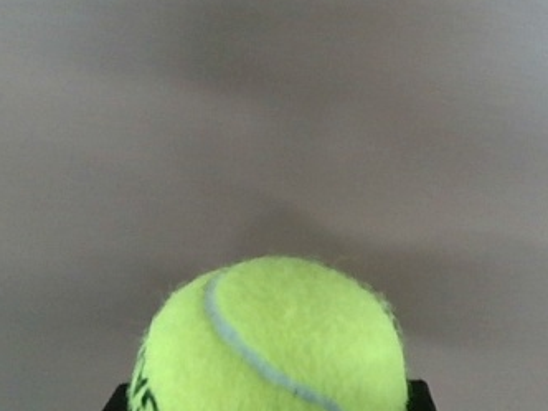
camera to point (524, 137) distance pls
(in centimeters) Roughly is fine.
roughly 19 cm
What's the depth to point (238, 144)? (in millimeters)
roughly 214 mm
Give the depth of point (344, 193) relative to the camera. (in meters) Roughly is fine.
roughly 0.21 m
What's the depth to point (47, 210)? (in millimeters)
roughly 237 mm
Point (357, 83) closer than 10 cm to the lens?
no
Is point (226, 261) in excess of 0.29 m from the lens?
no
